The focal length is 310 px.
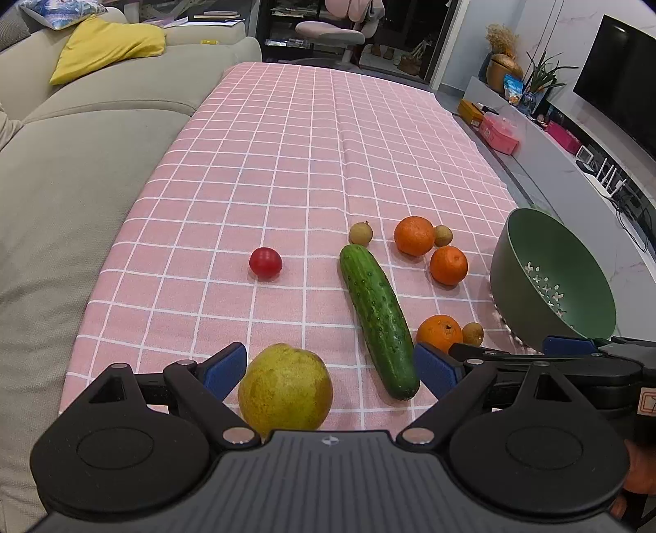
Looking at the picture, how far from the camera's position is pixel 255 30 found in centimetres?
190.6

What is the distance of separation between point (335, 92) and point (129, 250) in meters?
0.615

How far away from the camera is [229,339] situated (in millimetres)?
246

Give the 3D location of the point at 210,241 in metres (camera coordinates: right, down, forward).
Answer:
(-0.126, -0.035, 0.308)

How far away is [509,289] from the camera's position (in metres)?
0.278

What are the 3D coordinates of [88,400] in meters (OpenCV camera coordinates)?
(-0.068, 0.036, 0.061)

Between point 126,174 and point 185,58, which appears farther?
point 185,58

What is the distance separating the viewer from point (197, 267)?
285 mm

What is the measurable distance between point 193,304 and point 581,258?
0.487 metres

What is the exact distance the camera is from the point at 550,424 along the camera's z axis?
0.052m

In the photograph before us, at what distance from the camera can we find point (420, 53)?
2.728 m

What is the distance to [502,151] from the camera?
1.743 metres

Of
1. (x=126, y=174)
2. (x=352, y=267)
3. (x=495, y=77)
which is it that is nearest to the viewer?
(x=352, y=267)

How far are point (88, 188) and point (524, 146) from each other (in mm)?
2254

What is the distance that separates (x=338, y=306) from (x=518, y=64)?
9.058 feet

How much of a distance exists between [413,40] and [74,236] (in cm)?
414.3

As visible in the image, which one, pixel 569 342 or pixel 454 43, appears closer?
pixel 569 342

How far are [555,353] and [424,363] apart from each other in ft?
0.528

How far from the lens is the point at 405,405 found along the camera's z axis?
0.237 meters

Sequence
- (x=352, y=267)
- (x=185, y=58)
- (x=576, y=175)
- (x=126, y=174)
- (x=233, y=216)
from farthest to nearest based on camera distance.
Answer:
(x=576, y=175) → (x=185, y=58) → (x=126, y=174) → (x=233, y=216) → (x=352, y=267)

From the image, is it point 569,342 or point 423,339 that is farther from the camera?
point 423,339

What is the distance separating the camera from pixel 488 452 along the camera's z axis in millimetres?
49

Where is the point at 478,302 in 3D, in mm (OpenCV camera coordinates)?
(172, 33, 324)
